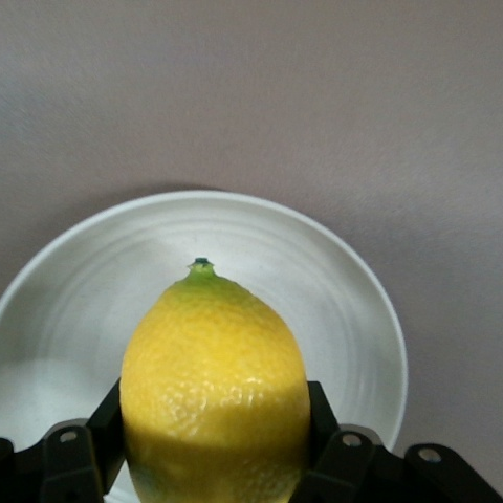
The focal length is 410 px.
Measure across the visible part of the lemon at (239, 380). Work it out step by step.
Actual size ~ 5.9 cm
Opposite edges: (121, 380), (305, 380)
Apparent size = 305 - 121 = 184 px
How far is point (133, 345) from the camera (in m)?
0.13
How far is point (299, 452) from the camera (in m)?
0.12
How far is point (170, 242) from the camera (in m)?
0.18
